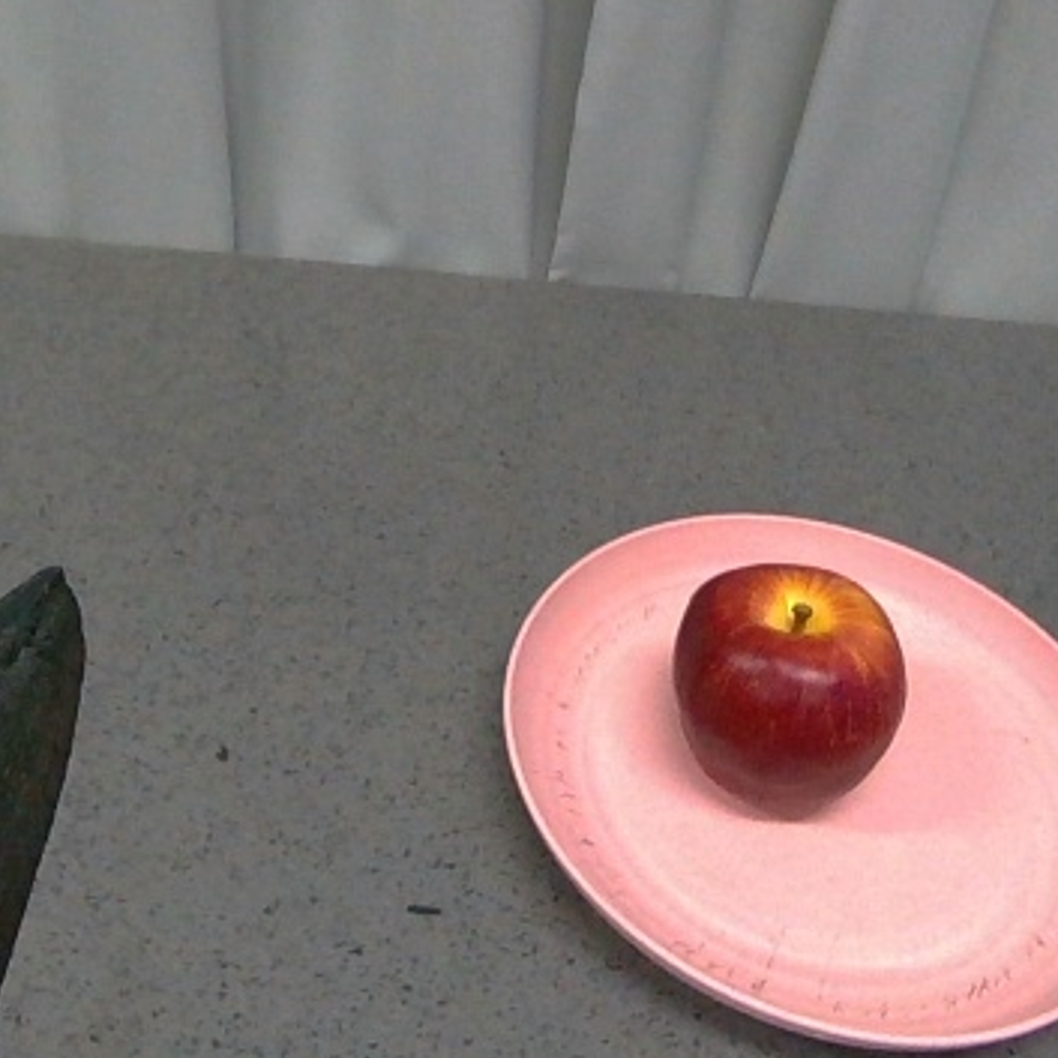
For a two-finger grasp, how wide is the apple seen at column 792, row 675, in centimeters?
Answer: 7.4 centimeters
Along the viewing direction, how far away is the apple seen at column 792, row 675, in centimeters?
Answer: 38.4 centimeters
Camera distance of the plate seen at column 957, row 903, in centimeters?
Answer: 39.5 centimeters
